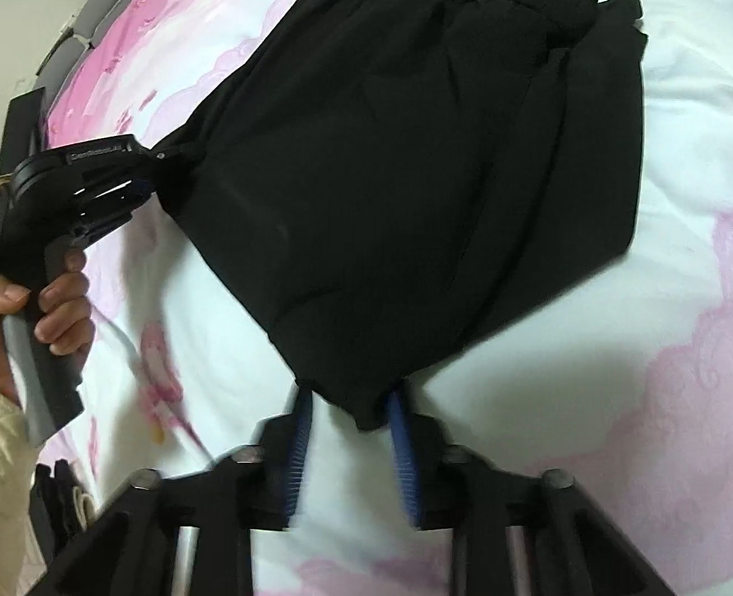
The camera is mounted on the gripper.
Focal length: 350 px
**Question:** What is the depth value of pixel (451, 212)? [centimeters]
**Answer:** 12.7

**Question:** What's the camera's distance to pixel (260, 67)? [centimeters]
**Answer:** 18.7

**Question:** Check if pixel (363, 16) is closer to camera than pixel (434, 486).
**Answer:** no

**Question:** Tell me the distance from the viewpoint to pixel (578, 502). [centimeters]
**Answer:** 6.0

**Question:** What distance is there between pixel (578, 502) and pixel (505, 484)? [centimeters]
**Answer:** 2.0

